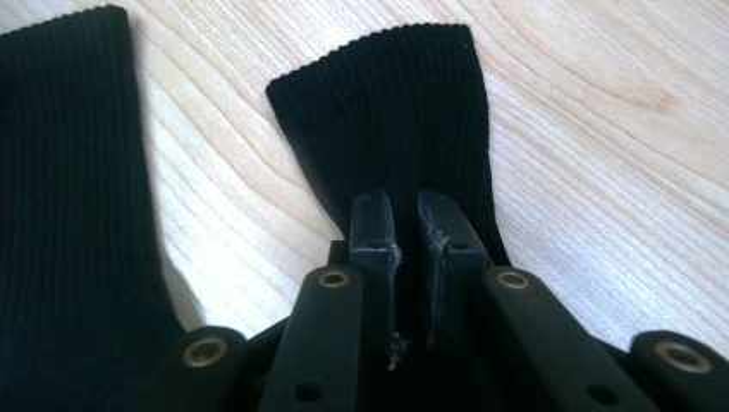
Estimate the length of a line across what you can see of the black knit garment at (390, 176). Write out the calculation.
Physical span ≈ 5.0 cm
Edges: (327, 208), (487, 130)
Span in the image = √((487 - 327)² + (208 - 130)²) = 178 px
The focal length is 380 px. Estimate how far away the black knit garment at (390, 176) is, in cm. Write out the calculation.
Depth = focal length · physical span / span in the image = 380 · 5.0 / 178 = 10.7 cm
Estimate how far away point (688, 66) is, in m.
0.125
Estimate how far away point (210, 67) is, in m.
0.131
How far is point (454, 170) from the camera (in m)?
0.098
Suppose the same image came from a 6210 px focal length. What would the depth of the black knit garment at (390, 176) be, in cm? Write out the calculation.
Depth = focal length · physical span / span in the image = 6210 · 5.0 / 178 = 174.4 cm
